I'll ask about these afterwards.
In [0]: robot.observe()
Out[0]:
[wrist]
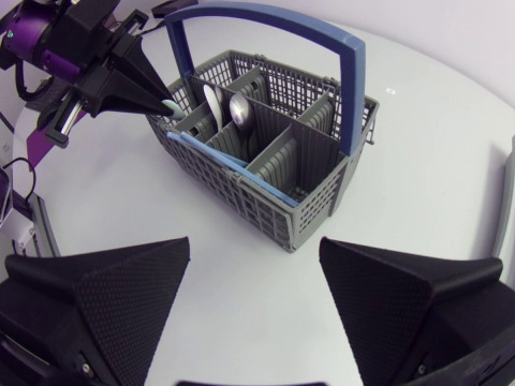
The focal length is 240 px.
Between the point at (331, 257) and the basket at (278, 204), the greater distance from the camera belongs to the basket at (278, 204).
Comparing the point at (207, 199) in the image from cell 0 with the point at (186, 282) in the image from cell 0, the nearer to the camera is the point at (186, 282) in the image from cell 0.
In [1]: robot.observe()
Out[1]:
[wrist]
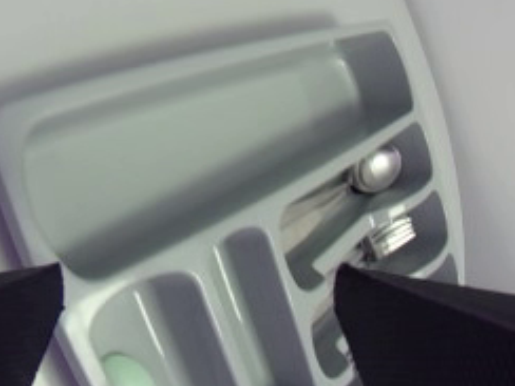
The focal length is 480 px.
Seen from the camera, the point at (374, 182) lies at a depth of 41.2cm.
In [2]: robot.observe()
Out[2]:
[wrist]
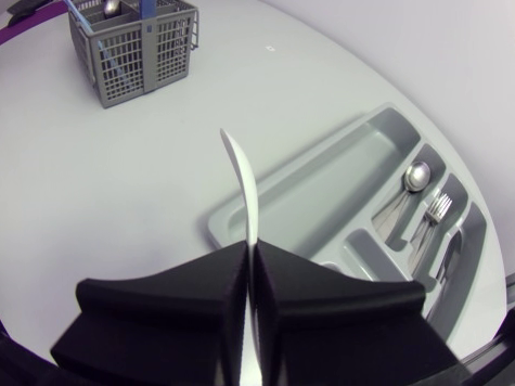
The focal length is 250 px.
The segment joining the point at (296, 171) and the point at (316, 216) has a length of 6.2cm.
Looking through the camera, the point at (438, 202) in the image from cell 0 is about 26.5cm away.
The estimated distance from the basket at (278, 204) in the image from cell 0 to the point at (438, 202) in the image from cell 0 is 25.0cm.
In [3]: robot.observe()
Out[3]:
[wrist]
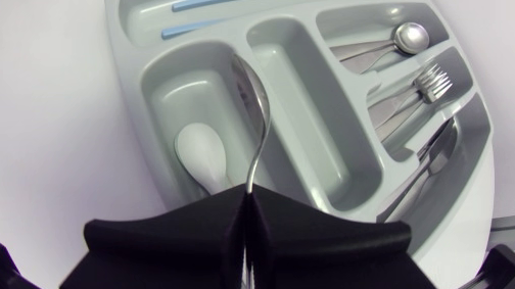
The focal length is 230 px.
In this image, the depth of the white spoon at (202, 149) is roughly 13.8cm.
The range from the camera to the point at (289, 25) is 13.8cm.
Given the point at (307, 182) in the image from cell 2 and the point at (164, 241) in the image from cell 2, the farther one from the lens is the point at (307, 182) in the image from cell 2.
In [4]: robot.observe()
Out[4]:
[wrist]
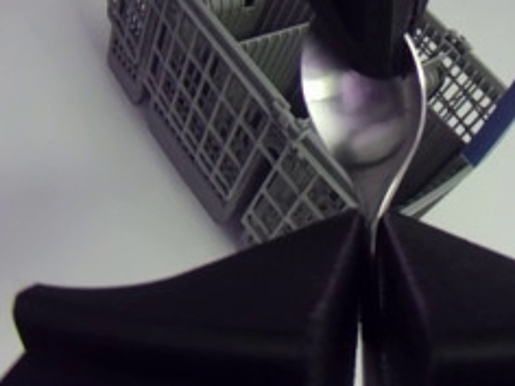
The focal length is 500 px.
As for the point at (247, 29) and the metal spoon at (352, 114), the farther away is the point at (247, 29).
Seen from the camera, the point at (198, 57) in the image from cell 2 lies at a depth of 38.1cm.
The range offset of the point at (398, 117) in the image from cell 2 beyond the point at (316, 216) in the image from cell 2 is 7.5cm.
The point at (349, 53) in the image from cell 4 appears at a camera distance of 9.7cm.
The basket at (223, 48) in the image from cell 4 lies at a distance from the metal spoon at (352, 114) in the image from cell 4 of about 12.5cm.
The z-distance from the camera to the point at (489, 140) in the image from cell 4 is 20.3cm.
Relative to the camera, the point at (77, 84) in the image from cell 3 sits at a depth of 13.0cm.
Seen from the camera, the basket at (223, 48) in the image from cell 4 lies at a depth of 21.7cm.
